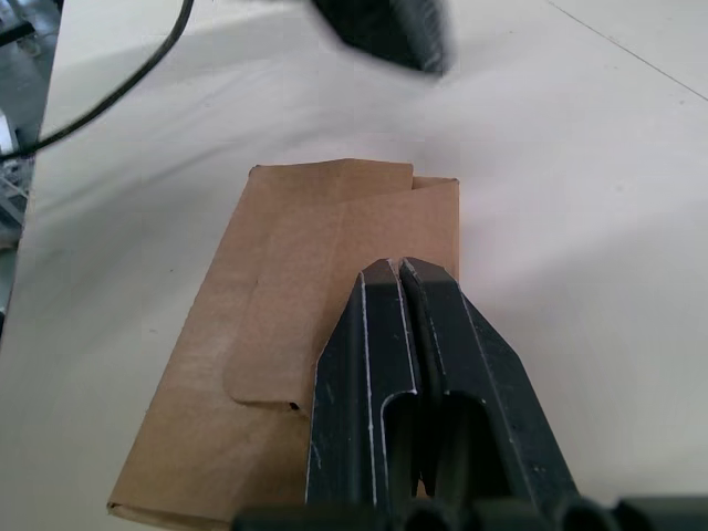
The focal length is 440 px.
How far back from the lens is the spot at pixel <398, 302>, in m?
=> 0.077 metres.
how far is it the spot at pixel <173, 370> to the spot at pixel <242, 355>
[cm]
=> 1.9 centimetres.
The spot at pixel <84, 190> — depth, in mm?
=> 233 millimetres.
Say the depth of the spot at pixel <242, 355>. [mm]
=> 96 millimetres.
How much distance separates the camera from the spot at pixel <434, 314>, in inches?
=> 2.8 inches.
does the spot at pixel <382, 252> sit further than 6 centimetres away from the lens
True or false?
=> True.
